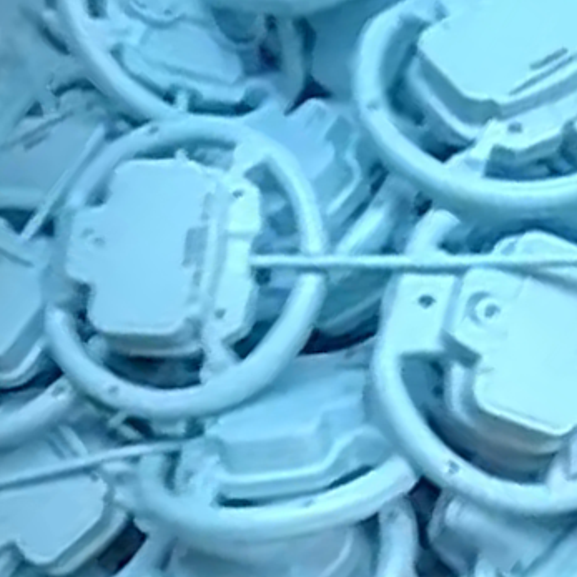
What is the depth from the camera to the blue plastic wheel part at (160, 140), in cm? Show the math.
Opposite edges: (185, 115), (185, 422)
True span across the line of sight ≈ 10.3 cm
Span in the image = 422 - 115 = 307 px
Focal length ≈ 1180 px
Depth = focal length × true span / span in the image = 1180 × 10.3 / 307 = 39.6 cm
